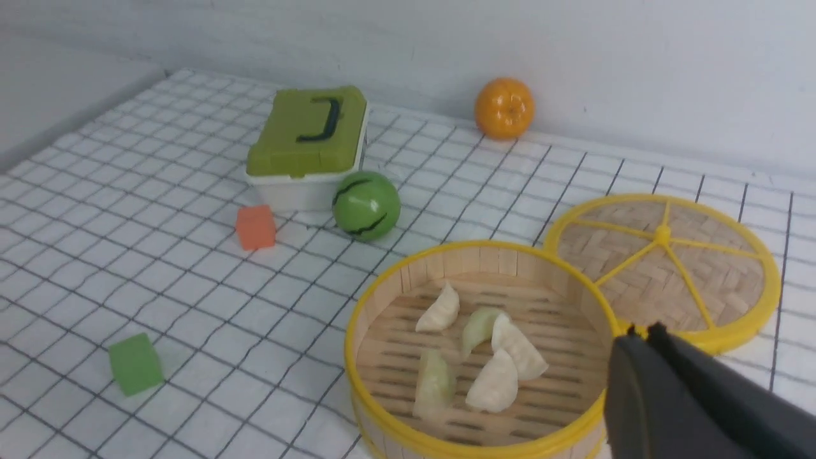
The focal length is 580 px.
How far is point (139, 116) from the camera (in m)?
0.962
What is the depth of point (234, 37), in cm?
100.6
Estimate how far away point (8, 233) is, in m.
0.733
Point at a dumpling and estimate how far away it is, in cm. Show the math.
Pixel: (494, 389)
Opposite edges: (482, 410), (512, 360)
Apparent span = √((512 − 482)² + (410 − 360)²) = 58 px
Real span ≈ 4.7 cm
Distance from the camera = focal length × real span ÷ apparent span = 580 × 4.7 ÷ 58 = 47.0 cm
